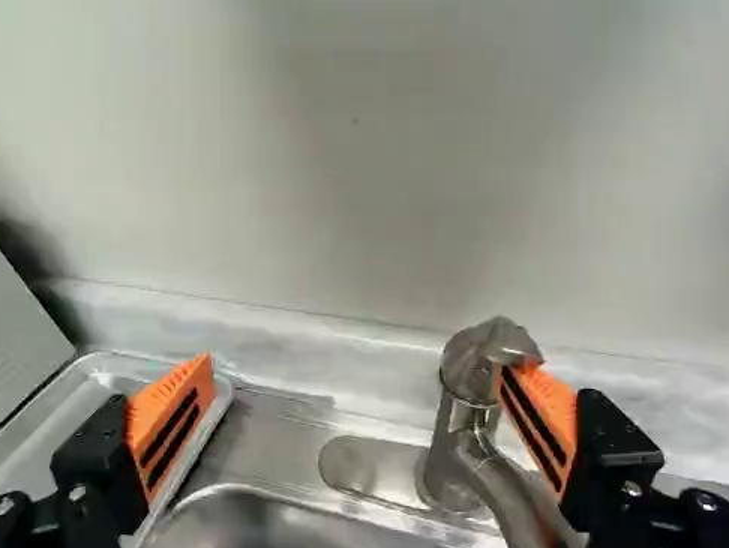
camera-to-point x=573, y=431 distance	123 millimetres.
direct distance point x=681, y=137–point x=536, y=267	125 millimetres.
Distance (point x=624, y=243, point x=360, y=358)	256 millimetres.
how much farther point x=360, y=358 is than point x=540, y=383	238 millimetres.
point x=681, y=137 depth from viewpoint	231 millimetres.
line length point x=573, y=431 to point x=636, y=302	242 millimetres.
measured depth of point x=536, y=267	308 millimetres.
